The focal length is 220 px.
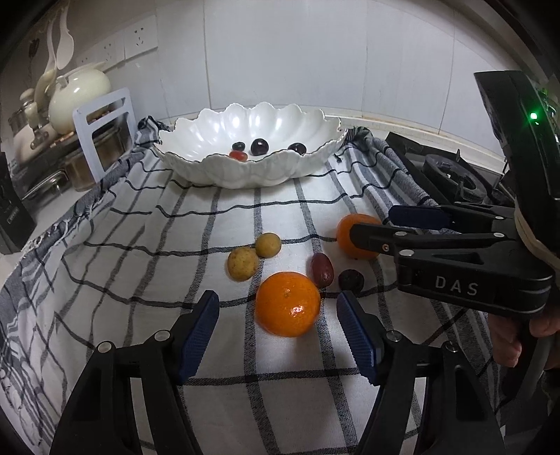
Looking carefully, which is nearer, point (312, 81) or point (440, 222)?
point (440, 222)

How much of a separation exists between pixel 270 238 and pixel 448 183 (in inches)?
9.77

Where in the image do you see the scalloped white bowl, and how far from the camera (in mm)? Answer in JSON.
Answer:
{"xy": [210, 171], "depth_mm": 207}

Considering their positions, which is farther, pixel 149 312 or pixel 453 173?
pixel 453 173

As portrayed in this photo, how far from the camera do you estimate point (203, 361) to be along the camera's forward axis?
0.13 m

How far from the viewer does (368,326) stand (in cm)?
8.1

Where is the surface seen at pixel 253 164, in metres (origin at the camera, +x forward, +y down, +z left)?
(0.199, -0.071, 0.023)

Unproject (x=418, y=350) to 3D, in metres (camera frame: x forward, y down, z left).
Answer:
(0.062, 0.044, -0.055)

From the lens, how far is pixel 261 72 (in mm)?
342

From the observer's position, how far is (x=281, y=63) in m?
0.33

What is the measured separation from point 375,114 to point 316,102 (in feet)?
0.48

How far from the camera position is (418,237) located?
0.320ft

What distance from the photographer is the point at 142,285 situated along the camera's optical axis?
16.6cm

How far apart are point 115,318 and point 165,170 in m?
0.27

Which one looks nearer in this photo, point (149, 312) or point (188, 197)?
point (149, 312)

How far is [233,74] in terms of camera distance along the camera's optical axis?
0.34 m

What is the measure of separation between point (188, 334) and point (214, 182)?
19.0cm

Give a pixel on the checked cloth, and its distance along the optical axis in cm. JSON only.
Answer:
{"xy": [210, 227], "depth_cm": 22.0}

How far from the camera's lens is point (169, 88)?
13.49 inches
